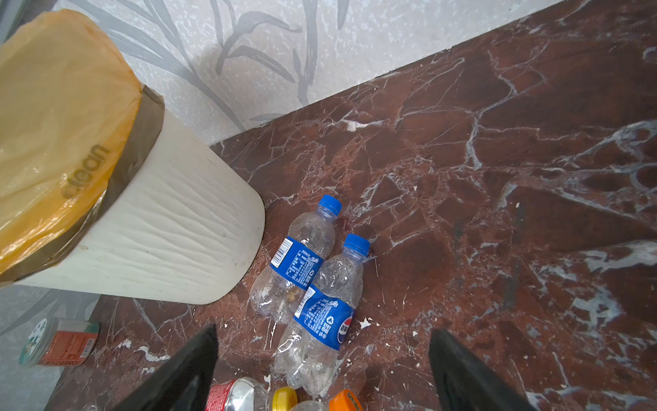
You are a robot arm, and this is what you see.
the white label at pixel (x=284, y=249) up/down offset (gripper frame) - 8.2 cm down.
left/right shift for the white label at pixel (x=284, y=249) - 4.1 cm left.
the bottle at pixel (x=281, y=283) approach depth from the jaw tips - 14.0 cm.
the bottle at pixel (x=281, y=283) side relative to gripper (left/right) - Left.
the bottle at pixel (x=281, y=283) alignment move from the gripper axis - 4.1 cm left, then 10.5 cm down.
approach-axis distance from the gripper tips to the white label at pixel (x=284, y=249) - 16.9 cm.
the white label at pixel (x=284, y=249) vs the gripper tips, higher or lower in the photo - Higher.
